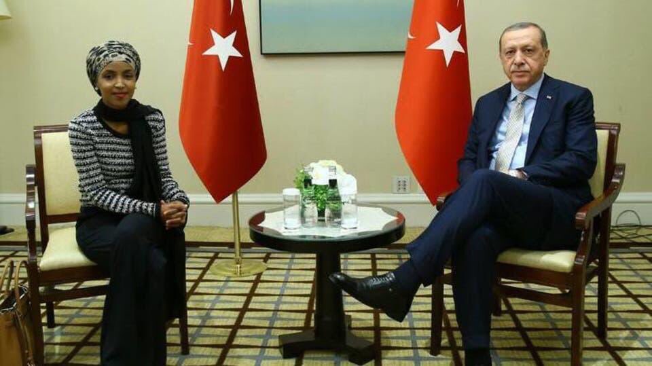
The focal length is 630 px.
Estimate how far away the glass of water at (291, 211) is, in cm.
247.5
